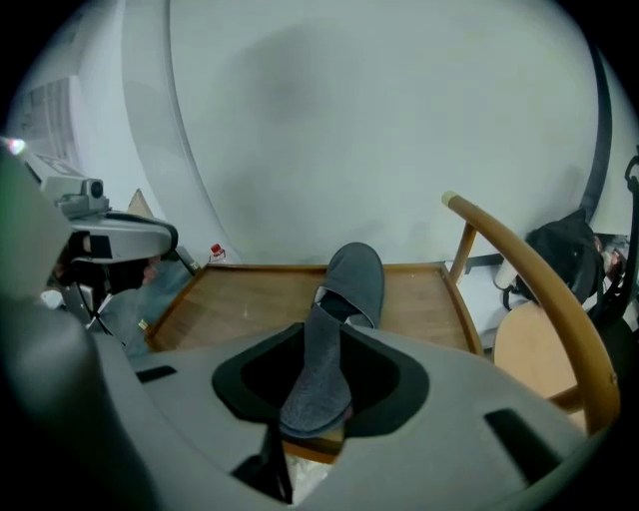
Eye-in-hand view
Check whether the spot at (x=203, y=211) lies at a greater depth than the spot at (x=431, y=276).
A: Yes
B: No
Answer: A: Yes
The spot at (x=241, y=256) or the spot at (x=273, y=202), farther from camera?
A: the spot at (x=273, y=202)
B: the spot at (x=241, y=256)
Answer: B: the spot at (x=241, y=256)
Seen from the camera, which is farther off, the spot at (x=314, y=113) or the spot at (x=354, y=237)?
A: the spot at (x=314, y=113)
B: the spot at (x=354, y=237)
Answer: B: the spot at (x=354, y=237)
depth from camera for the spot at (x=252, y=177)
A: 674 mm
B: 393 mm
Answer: B: 393 mm
